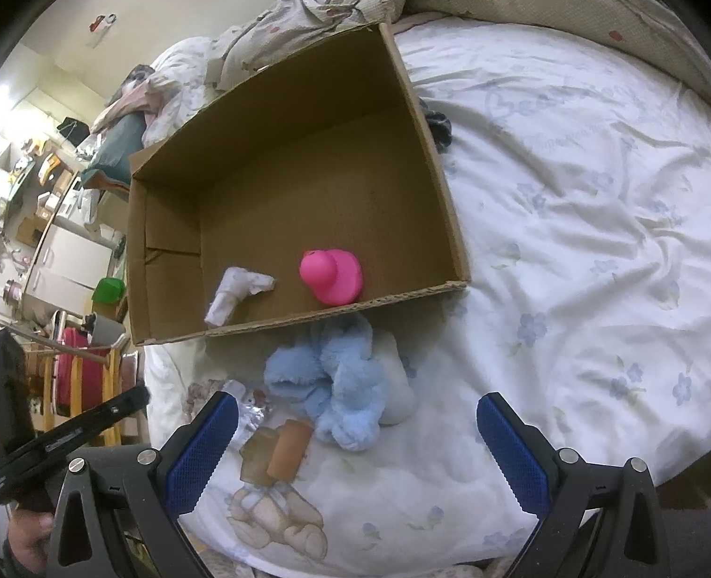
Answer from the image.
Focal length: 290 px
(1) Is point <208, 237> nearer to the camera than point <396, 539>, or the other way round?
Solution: point <396, 539>
